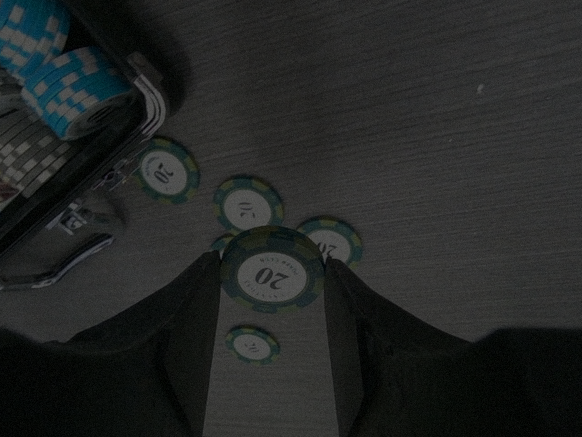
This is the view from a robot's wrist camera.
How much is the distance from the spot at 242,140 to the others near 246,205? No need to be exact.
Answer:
around 4 cm
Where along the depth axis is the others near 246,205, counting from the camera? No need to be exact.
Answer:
around 21 cm
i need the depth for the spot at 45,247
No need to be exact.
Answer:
around 27 cm
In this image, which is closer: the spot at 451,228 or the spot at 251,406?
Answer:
the spot at 451,228
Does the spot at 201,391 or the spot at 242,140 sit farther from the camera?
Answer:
the spot at 242,140
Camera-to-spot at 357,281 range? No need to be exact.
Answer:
around 11 cm
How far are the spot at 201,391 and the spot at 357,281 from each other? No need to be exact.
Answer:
around 5 cm
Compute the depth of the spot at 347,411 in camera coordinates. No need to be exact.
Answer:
around 10 cm
